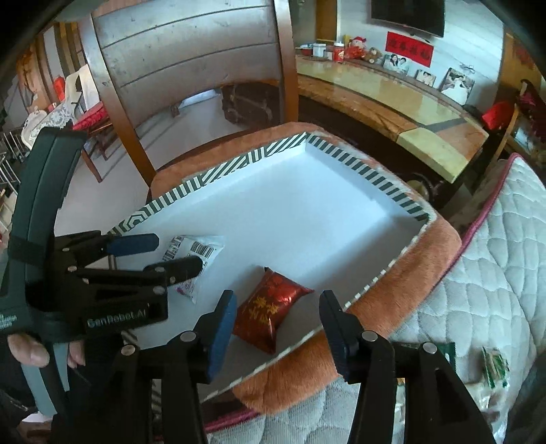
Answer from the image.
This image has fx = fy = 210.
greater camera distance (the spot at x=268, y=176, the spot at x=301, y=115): spot at x=301, y=115
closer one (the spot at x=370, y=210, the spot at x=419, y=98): spot at x=370, y=210
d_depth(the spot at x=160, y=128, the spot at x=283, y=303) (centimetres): 130.3
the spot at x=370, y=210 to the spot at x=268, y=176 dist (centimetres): 14.7
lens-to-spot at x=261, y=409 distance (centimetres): 14.2
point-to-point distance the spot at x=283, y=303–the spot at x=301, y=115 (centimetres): 68.2
